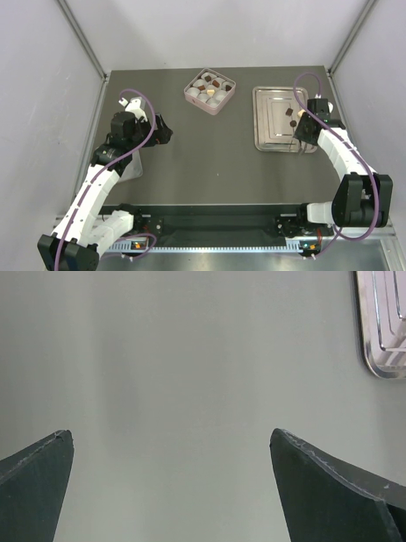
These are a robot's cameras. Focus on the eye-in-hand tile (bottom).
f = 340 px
Q1. Where's the tray at pixel (374, 350) relative to the claw, left or right?
A1. right

Q2. how much further does the gripper need to advance to be level with the tray at pixel (374, 350)
Round it.
A2. 27 centimetres

